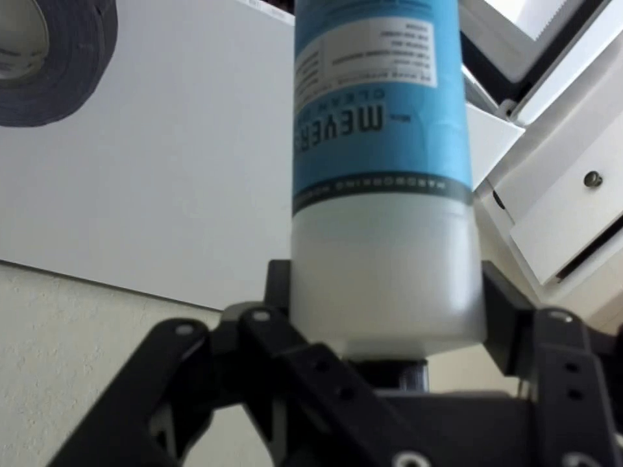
The z-distance from the camera to the point at (x=607, y=400) is 89 mm.
Between the point at (x=531, y=181) and the point at (x=612, y=375), the more distant from the lens is the point at (x=531, y=181).
From the lens, the point at (x=150, y=32) is about 370 mm away.
The scene depth at the point at (x=285, y=340) is 109 mm.
From the point at (x=531, y=181) to the point at (x=612, y=375) it is 1045 mm.
From the viewpoint, the point at (x=390, y=335) is farther than the point at (x=531, y=411) by approximately 37 mm.
